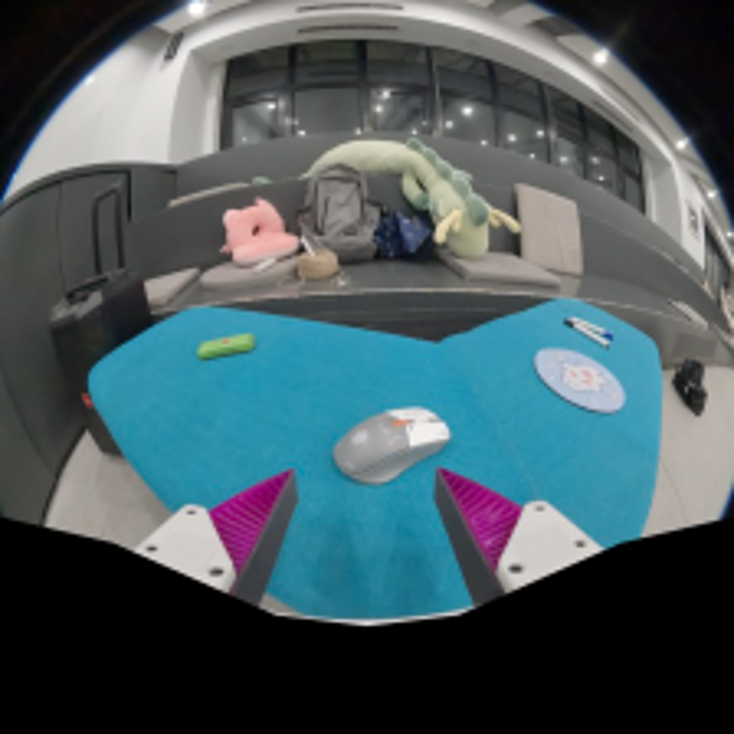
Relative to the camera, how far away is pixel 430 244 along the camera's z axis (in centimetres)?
123.6

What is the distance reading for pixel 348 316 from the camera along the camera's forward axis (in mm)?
827

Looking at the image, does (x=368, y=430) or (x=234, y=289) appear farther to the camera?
(x=234, y=289)

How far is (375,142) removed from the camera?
1091 millimetres

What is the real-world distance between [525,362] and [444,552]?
1.219ft

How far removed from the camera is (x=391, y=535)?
21.3cm

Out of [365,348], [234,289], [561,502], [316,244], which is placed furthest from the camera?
[316,244]

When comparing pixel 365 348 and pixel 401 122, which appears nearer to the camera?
pixel 365 348

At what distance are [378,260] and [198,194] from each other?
1.01 meters

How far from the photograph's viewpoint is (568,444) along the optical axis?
28.0 cm

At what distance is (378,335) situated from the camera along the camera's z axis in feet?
1.82

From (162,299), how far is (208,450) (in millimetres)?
818

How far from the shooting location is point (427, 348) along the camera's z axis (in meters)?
0.50

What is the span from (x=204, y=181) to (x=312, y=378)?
188.4cm

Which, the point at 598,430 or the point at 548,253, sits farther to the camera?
the point at 548,253

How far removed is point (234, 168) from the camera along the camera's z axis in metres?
1.38

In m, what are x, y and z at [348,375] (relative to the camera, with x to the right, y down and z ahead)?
(-0.027, 0.014, 0.430)

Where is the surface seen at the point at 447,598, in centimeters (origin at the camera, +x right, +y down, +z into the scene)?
(6.1, 17.7, 15.6)

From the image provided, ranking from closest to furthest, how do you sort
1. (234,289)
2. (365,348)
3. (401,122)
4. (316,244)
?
(365,348) < (234,289) < (316,244) < (401,122)

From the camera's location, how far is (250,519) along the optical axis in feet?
0.34

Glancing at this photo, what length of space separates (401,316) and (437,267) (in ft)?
1.33

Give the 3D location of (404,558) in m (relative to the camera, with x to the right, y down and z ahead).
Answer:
(0.030, 0.157, 0.193)
